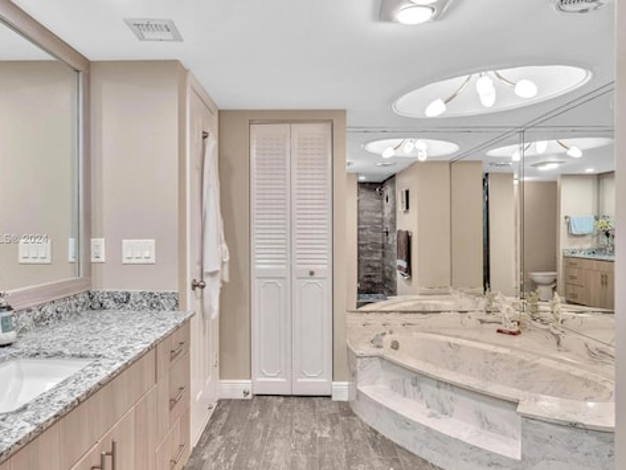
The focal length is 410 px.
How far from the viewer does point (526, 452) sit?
6.78 feet

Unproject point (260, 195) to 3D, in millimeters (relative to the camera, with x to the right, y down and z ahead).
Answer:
(-421, -312, 3269)

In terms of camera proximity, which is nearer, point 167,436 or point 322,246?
point 167,436

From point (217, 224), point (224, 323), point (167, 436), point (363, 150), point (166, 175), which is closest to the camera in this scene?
point (167, 436)

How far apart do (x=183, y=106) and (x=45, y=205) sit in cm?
89

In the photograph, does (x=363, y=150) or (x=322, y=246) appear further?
(x=363, y=150)

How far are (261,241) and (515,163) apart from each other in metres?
2.17

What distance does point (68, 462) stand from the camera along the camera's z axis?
1.11 metres

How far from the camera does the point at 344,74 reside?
2504 millimetres

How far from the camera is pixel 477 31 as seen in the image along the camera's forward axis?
6.47 ft

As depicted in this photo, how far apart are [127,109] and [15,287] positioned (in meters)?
1.09

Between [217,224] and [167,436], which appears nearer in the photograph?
[167,436]

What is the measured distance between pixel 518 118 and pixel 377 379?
2.24 metres

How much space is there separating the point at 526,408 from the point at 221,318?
2.15 m

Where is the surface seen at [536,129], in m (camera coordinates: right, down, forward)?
(1.75, -0.83, 3.30)

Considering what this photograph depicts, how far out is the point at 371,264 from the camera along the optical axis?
3.93 metres

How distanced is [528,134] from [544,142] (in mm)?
175

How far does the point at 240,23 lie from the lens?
1896mm

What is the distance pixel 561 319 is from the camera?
2995 mm

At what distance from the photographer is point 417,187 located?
13.1ft

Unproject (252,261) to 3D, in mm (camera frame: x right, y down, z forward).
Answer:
(-486, 211, 3275)

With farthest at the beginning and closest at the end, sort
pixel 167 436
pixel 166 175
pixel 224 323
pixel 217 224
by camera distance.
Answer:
pixel 224 323 → pixel 217 224 → pixel 166 175 → pixel 167 436

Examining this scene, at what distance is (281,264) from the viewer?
3285 mm
